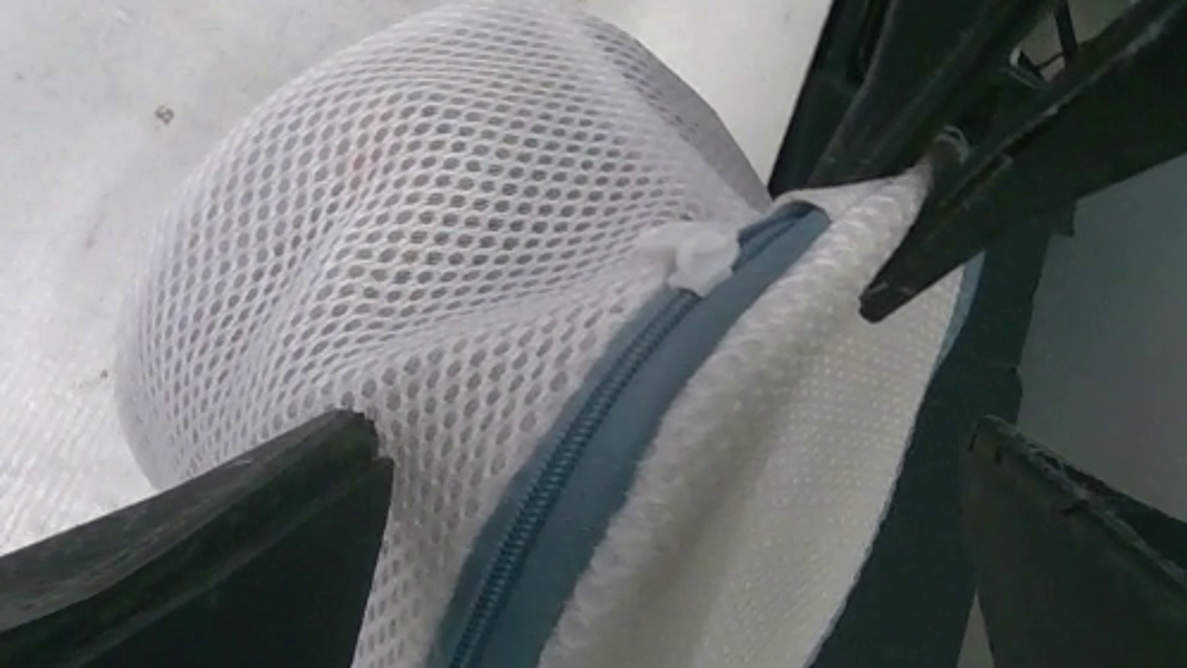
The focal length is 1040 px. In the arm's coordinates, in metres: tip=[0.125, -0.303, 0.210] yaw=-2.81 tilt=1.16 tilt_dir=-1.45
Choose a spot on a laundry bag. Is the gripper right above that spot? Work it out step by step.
Laundry bag: at (480, 251)
Going straight down, the gripper lands at: (667, 435)
Error right in the picture ≈ -0.023 m
Error up in the picture ≈ 0.031 m
Picture right, in the arm's axes = (cos(yaw), sin(yaw)) = (cos(-2.81), sin(-2.81)) = (-0.946, -0.326)
Picture up, in the arm's axes = (-sin(yaw), cos(yaw)) = (0.326, -0.946)
Move = error right × picture right + error up × picture up = -0.023 × (-0.946, -0.326) + 0.031 × (0.326, -0.946) = (0.032, -0.022) m
New position = tip + move = (0.125, -0.303) + (0.032, -0.022) = (0.157, -0.325) m
Length of the move = √(0.032² + (-0.022)²) = 0.039 m
Lined up (within 0.02 m)? 0.039 ≥ 0.02, so no
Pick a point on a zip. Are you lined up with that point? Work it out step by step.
Zip: at (542, 495)
Going straight down, the gripper lands at: (667, 435)
Error right in the picture ≈ -0.020 m
Error up in the picture ≈ -0.009 m
Picture right, in the arm's axes = (cos(yaw), sin(yaw)) = (cos(-2.81), sin(-2.81)) = (-0.946, -0.326)
Picture up, in the arm's axes = (-sin(yaw), cos(yaw)) = (0.326, -0.946)
Move = error right × picture right + error up × picture up = -0.020 × (-0.946, -0.326) + (-0.009) × (0.326, -0.946) = (0.016, 0.015) m
New position = tip + move = (0.125, -0.303) + (0.016, 0.015) = (0.141, -0.288) m
Length of the move = √(0.016² + 0.015²) = 0.022 m
Lined up (within 0.02 m)? 0.022 ≥ 0.02, so no
